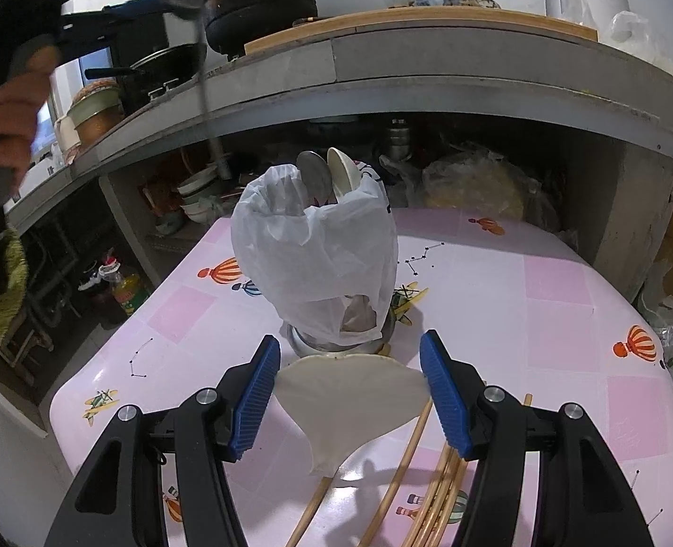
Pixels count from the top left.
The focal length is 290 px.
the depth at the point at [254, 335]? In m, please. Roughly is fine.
0.33 m

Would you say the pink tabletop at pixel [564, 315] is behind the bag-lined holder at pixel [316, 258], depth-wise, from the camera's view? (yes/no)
yes

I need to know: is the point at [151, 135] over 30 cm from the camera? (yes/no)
yes

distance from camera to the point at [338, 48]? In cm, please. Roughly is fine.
26 cm

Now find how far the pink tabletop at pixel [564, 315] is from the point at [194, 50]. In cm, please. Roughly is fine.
107 cm

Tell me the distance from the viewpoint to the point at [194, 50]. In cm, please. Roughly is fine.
61 cm

